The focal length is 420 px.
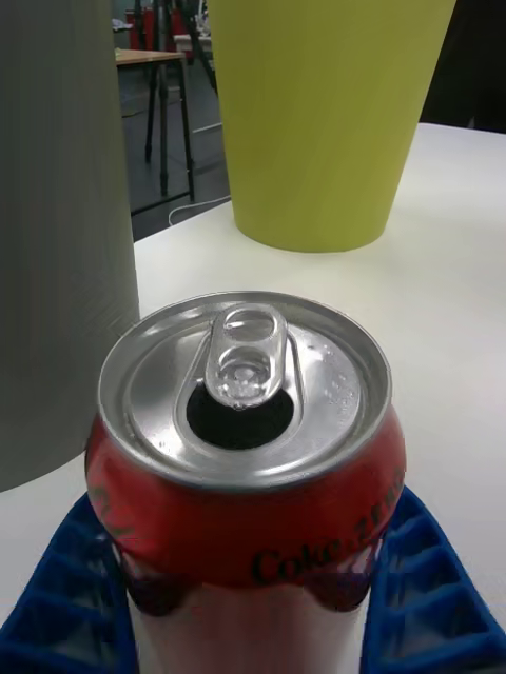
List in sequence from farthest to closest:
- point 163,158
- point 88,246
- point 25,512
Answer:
point 163,158 → point 25,512 → point 88,246

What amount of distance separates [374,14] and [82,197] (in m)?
0.232

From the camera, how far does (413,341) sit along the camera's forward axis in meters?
0.289

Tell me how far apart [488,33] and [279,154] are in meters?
1.148

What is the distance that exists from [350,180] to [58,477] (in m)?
0.300

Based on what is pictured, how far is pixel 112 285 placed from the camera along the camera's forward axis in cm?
19.1

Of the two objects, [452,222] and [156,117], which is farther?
[156,117]

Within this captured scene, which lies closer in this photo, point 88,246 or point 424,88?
point 88,246

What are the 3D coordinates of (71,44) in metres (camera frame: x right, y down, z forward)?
(-0.057, -0.093, 0.130)

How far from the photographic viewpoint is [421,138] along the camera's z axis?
71.7 centimetres

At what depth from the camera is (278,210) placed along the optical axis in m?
0.365

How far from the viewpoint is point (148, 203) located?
2.302 metres

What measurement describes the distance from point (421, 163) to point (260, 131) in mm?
378

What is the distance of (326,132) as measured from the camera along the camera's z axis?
31.1 centimetres

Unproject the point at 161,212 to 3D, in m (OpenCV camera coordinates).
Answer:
(-0.500, -0.709, 2.304)

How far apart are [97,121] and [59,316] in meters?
0.076

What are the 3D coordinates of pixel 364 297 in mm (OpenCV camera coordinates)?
(90, -34, 331)

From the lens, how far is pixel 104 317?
0.192 m

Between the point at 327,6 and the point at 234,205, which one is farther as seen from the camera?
the point at 234,205

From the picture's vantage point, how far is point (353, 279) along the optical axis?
351 millimetres

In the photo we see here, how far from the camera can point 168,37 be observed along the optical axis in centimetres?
214.4

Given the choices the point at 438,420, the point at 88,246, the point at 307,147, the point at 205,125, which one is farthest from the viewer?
the point at 205,125

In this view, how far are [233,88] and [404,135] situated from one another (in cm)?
14.3
